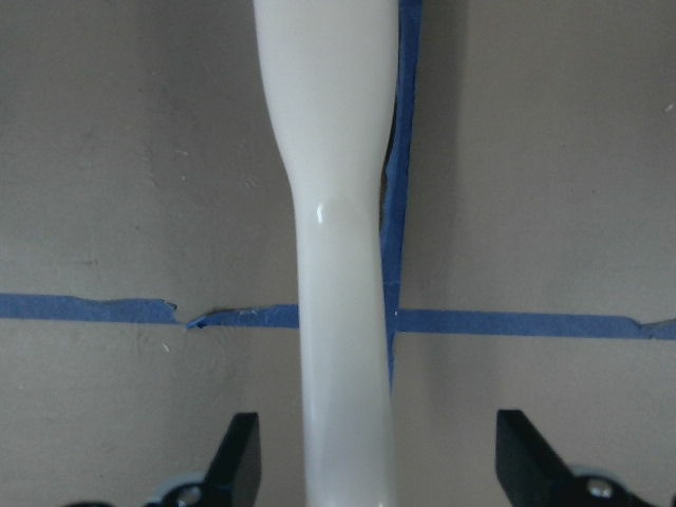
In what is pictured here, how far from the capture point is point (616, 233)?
19.6 centimetres

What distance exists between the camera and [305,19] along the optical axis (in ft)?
0.42

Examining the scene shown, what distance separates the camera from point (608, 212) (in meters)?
0.20

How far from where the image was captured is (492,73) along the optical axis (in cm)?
18.1

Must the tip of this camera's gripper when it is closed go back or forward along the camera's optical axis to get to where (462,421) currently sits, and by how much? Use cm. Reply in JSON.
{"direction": "forward", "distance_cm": 4.9}

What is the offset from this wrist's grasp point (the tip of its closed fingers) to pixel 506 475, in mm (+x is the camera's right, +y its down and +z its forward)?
(37, 6, -16)

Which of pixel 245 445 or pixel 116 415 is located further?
pixel 116 415

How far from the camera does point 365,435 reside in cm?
12.8

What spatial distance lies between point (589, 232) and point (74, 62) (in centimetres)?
20.4

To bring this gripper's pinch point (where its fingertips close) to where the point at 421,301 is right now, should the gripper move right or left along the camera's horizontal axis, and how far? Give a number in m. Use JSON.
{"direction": "right", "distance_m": 0.021}

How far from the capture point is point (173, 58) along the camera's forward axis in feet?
0.57

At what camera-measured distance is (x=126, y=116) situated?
0.18m

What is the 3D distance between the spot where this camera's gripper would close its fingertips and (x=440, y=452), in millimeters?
65

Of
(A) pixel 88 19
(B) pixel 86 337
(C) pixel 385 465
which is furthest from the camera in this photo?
(B) pixel 86 337

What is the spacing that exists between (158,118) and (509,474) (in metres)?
0.17

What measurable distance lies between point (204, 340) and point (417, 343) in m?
0.09

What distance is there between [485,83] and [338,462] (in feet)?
0.46

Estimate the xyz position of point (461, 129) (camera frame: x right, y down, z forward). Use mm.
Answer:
(44, -46, 185)

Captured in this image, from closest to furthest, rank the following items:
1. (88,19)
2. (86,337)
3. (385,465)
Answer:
(385,465)
(88,19)
(86,337)

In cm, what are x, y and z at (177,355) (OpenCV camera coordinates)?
(-6.7, 4.2, 19.5)

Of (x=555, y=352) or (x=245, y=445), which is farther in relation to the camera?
(x=555, y=352)

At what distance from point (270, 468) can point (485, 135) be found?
0.16m

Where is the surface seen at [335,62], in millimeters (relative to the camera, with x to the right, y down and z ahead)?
(-2, -49, 129)

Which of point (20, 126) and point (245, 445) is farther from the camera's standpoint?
point (20, 126)

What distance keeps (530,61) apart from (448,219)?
65 millimetres

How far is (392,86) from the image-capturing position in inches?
5.32

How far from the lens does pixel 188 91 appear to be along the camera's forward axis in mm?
177
